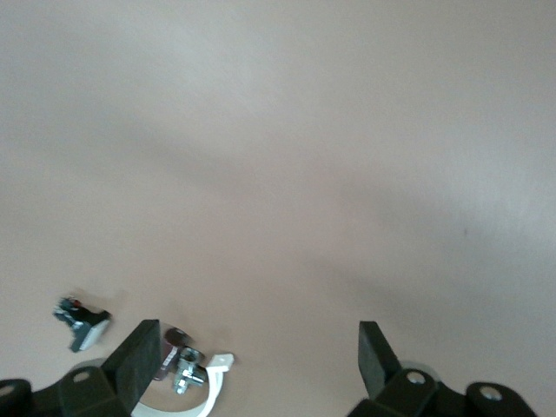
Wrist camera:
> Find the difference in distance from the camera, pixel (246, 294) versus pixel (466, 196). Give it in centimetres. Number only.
5.5
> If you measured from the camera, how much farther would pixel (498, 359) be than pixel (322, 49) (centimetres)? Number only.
5.1
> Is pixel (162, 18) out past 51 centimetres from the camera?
no
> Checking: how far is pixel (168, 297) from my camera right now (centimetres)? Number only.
41.0
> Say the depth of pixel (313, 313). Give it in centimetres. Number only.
39.1
